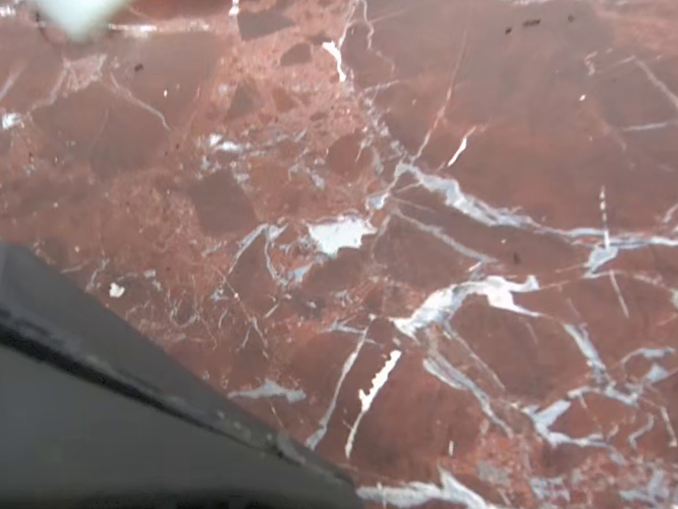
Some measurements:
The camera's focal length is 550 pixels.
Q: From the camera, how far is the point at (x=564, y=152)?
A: 201 millimeters
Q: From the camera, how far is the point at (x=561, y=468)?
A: 140 millimeters
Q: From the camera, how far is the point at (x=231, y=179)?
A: 205 millimeters
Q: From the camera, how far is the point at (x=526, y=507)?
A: 134 millimeters
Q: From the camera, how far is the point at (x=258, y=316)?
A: 170 millimeters
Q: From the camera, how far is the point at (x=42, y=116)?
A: 241 millimeters
